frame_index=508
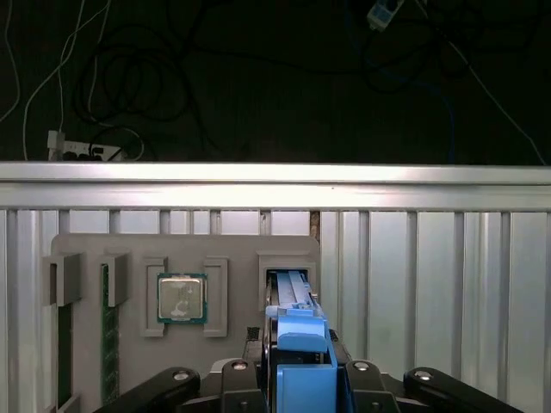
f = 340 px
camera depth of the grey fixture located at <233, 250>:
10.4 in
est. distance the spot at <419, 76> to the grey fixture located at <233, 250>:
43.1 in
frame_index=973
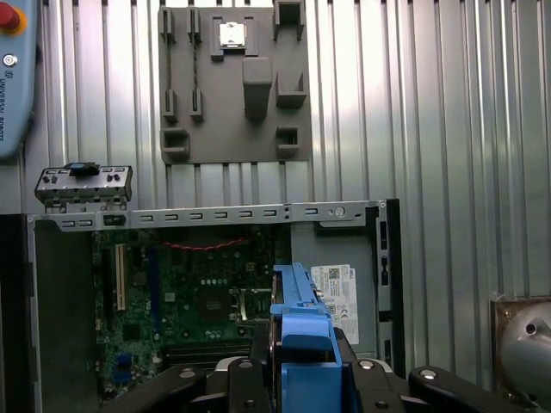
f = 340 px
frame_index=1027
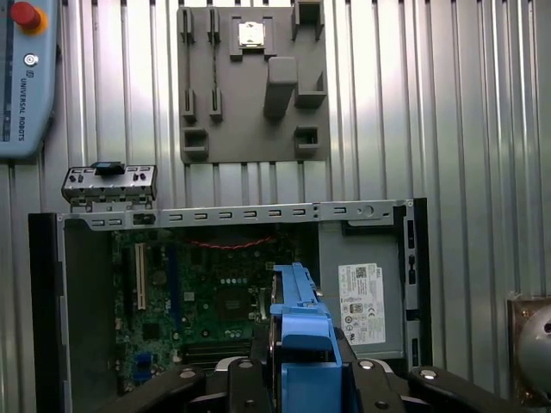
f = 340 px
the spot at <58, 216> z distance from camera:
11.9 in
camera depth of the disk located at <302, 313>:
5.2 in
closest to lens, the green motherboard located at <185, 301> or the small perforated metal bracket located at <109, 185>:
the small perforated metal bracket
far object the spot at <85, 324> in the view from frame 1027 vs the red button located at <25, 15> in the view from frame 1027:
the red button located at <25, 15> in the view from frame 1027
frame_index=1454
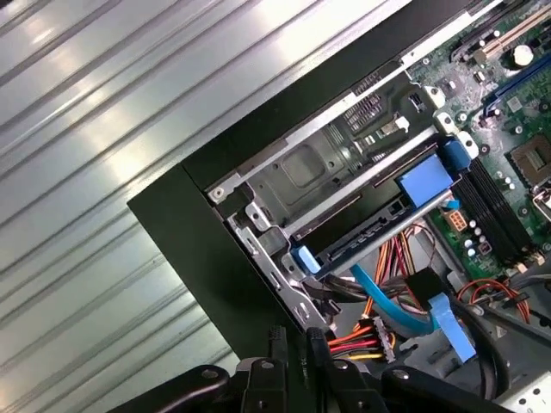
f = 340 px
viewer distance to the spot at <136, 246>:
13.9 in
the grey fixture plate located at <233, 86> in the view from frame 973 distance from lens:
18.5 in
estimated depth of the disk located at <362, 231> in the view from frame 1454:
8.0 in
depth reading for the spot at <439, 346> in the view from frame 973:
19.3 in
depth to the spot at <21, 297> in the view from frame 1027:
18.1 in
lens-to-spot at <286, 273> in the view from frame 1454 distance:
7.8 in
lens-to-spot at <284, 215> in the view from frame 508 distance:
10.8 in
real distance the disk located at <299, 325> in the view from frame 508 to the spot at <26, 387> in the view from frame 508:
10.5 in
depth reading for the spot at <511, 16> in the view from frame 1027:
19.9 in
